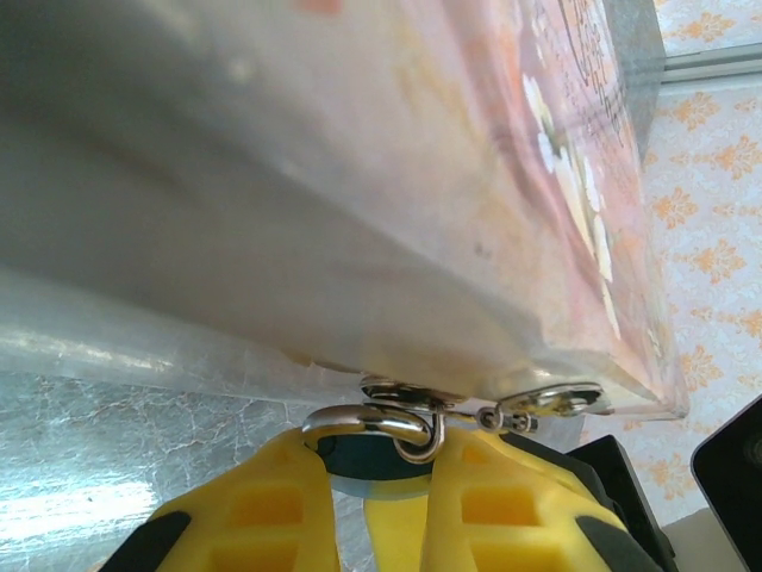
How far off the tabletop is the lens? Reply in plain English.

It's 15.4 cm up.

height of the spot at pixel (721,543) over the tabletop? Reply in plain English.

Its height is 15.4 cm.

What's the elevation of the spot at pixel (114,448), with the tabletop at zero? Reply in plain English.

Its height is 0.0 cm.

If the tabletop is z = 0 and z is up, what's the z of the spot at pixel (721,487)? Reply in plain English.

Its height is 15.2 cm.

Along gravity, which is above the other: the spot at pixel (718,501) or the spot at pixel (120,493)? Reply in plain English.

It's the spot at pixel (718,501).

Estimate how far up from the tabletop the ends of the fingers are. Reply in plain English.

The drop is 10.0 cm.

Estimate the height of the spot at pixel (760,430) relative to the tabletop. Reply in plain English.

Its height is 15.7 cm.

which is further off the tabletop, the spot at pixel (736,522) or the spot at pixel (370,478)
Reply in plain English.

It's the spot at pixel (736,522).

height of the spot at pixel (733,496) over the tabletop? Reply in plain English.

Its height is 15.5 cm.

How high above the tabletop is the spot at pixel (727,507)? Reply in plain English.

It's 15.4 cm up.

